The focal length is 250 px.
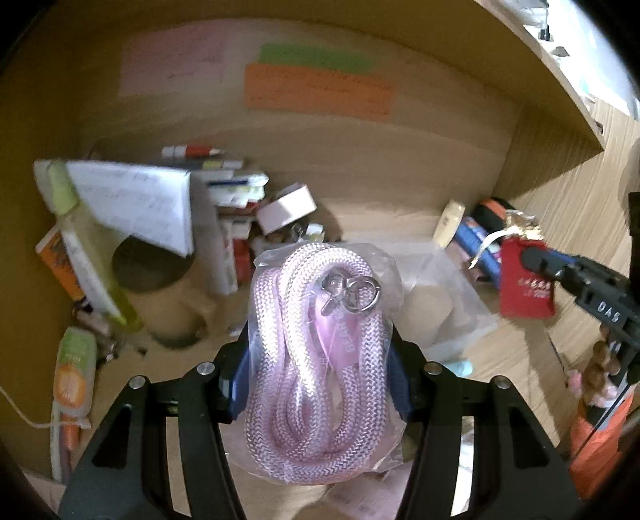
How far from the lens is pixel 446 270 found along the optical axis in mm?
313

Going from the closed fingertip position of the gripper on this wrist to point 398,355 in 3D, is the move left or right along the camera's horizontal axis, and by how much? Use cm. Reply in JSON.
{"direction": "right", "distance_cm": 3.0}

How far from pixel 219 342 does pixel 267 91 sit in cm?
30.9

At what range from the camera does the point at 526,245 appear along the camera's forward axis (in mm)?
149

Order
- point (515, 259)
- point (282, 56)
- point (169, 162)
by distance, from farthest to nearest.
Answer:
point (169, 162)
point (282, 56)
point (515, 259)

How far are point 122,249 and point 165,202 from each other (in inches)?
3.85

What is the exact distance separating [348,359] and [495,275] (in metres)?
0.38

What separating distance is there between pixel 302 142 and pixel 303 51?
0.433 ft

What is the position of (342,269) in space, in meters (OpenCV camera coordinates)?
(0.011, 0.004, 0.113)

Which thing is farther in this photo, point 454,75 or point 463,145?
point 463,145

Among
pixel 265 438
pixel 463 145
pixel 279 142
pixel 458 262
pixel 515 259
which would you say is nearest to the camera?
pixel 265 438

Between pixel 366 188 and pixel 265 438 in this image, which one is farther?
pixel 366 188

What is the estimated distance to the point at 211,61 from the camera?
204mm

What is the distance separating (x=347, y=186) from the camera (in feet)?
1.23

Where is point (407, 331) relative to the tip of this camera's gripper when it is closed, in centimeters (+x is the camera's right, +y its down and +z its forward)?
(9.8, 4.5, 12.1)

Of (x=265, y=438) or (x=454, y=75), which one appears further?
(x=454, y=75)

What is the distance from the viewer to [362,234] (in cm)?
44.5

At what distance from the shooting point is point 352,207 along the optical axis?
1.323 feet

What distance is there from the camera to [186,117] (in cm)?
24.3

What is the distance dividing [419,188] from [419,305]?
0.25m

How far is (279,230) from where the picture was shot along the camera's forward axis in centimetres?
31.1

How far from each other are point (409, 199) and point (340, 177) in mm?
144

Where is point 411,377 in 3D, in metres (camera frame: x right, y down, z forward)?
(0.031, 0.040, 0.072)

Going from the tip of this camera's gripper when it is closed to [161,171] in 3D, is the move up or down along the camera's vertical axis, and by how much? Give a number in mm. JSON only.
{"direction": "up", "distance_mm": 90}

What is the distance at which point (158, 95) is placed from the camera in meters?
0.21

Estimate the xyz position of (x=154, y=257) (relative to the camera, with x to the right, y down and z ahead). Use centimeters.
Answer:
(-14.4, -0.2, 18.1)

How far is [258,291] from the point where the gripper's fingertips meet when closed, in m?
0.04
